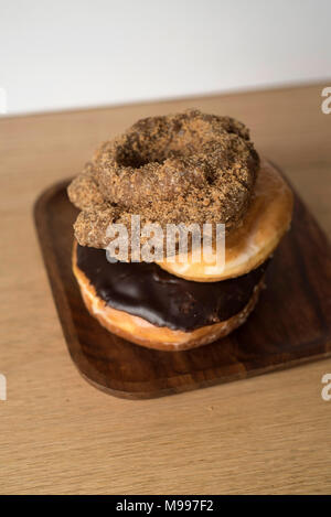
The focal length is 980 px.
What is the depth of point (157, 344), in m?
0.475
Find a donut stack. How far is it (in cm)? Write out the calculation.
Position in the image: (166, 196)
Endpoints: (143, 344), (212, 115)
Apparent size = √((212 - 143)² + (344 - 115)²) = 239 px
True size ≈ 11.4 cm
Distance = focal length × true size / apparent size = 980 × 11.4 / 239 = 46.7 cm
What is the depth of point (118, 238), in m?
0.433
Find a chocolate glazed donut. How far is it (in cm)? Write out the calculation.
Position in the image: (164, 291)
Endpoints: (76, 265), (246, 304)
Apparent size = √((246 - 76)² + (304 - 265)²) = 174 px
True size ≈ 8.4 cm
Distance = focal length × true size / apparent size = 980 × 8.4 / 174 = 47.3 cm
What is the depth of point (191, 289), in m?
0.467
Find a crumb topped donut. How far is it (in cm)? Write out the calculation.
Position in the image: (168, 176)
Endpoints: (73, 201), (256, 152)
Apparent size = √((256 - 73)² + (201 - 152)²) = 189 px
True size ≈ 8.5 cm
Distance = focal length × true size / apparent size = 980 × 8.5 / 189 = 44.1 cm
